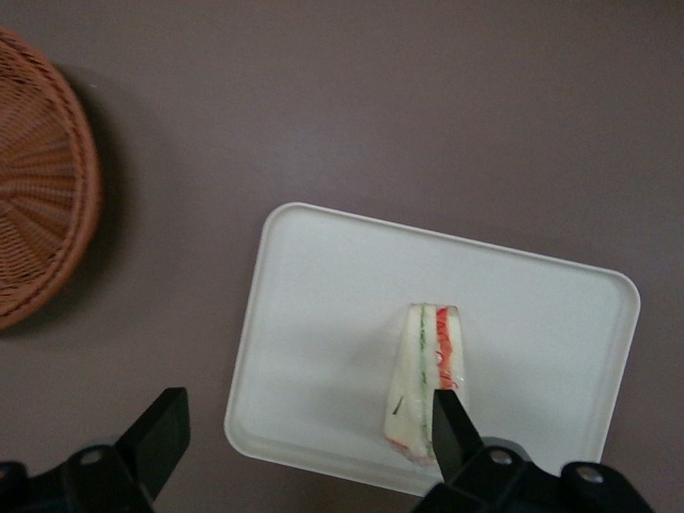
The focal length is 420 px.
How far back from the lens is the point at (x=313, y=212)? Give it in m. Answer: ~0.417 metres
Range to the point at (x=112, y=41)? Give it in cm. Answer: ~41.7 centimetres
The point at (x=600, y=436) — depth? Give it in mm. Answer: ~416 millimetres
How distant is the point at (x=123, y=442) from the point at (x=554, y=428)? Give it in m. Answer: ~0.426 metres
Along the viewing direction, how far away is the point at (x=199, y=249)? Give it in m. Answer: ~0.424 metres
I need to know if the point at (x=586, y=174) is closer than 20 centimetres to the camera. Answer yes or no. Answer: no
